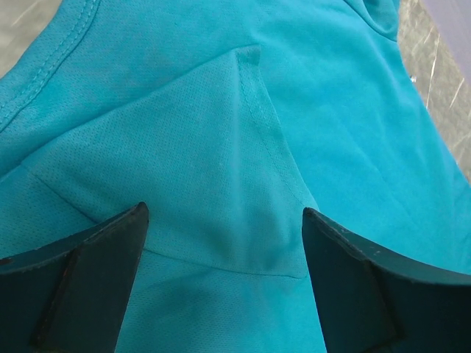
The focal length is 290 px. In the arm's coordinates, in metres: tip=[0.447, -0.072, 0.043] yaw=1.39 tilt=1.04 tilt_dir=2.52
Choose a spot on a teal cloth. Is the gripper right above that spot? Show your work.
Teal cloth: at (221, 113)
Going straight down, the gripper lands at: (206, 209)
Gap right in the picture ≈ 0.011 m
Gap up in the picture ≈ 0.057 m
Picture right, in the arm's axes = (cos(yaw), sin(yaw)) = (cos(1.39), sin(1.39)) = (0.180, 0.984)
Picture up, in the arm's axes = (-sin(yaw), cos(yaw)) = (-0.984, 0.180)
Move = gap right · picture right + gap up · picture up = 0.011 · (0.180, 0.984) + 0.057 · (-0.984, 0.180) = (-0.054, 0.021) m
Target = tip + move = (0.447, -0.072) + (-0.054, 0.021) = (0.393, -0.051) m
Length of the move = √((-0.054)² + 0.021²) = 0.058 m
Lined up (within 0.02 m)? 0.058 ≥ 0.02, so no
